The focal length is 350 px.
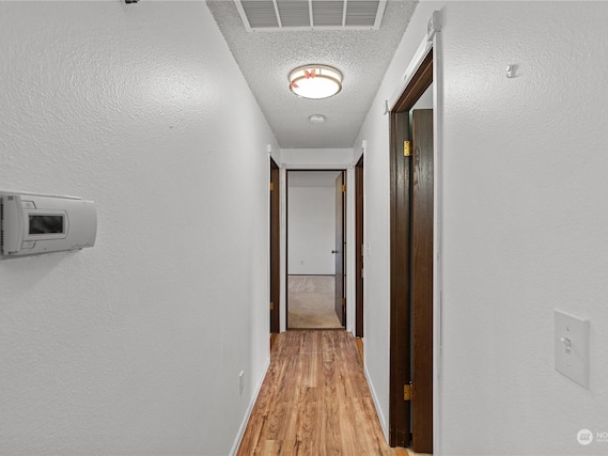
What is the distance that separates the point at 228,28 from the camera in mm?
1710

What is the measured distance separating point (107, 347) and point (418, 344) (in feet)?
5.54

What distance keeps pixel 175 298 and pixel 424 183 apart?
1.49 metres

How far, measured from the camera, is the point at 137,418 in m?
0.98

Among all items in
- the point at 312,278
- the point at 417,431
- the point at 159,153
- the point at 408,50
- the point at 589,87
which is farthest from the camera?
the point at 312,278

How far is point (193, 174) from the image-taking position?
141 centimetres

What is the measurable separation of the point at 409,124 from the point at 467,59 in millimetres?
1094

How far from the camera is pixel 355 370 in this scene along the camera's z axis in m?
3.23

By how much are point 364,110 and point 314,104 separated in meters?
0.45

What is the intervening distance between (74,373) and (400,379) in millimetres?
1837

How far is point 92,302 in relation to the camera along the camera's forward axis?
0.79 metres

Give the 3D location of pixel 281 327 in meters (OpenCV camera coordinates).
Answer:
(-0.27, 1.22, 4.35)

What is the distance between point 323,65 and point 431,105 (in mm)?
740

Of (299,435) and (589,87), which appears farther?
(299,435)

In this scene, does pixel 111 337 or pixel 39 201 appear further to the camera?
pixel 111 337

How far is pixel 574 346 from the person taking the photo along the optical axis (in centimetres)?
59

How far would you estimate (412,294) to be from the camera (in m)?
2.05

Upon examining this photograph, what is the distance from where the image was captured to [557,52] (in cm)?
64

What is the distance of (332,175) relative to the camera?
7.25 meters

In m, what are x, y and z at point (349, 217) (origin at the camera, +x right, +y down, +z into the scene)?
(0.58, -0.13, 4.37)

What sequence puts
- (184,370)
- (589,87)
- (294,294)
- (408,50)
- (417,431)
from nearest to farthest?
(589,87) → (184,370) → (408,50) → (417,431) → (294,294)

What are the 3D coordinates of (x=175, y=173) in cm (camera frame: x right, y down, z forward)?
(-44, -19, 123)

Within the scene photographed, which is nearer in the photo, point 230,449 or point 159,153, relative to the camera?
point 159,153
